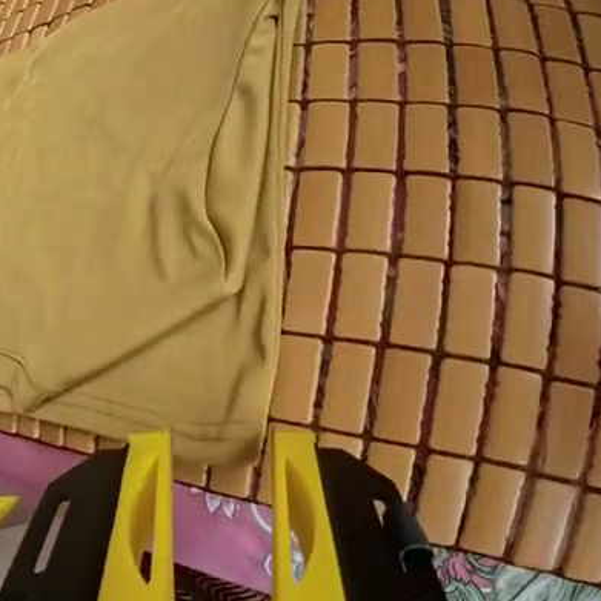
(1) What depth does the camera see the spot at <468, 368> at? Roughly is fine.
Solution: In this image, the depth of the spot at <468, 368> is roughly 19 centimeters.
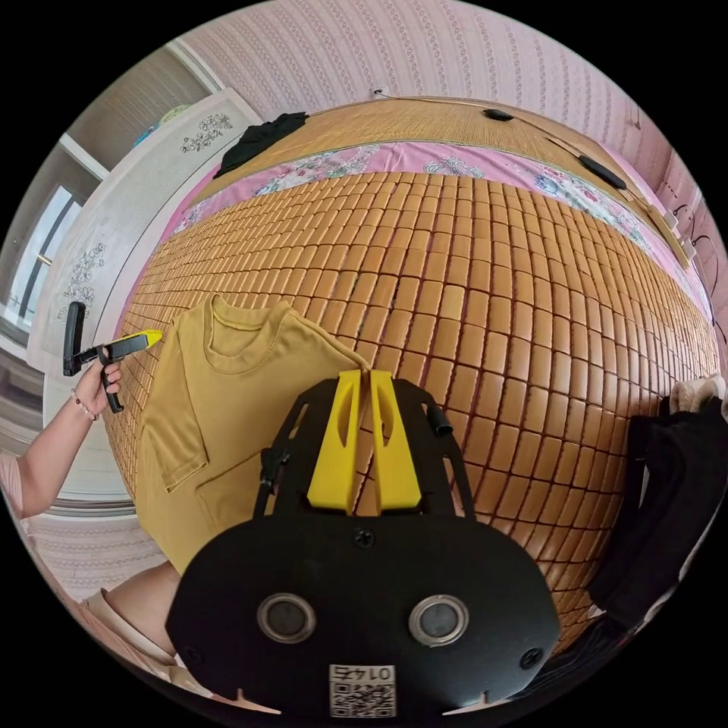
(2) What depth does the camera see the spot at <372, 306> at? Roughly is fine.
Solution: In this image, the depth of the spot at <372, 306> is roughly 23 centimeters.
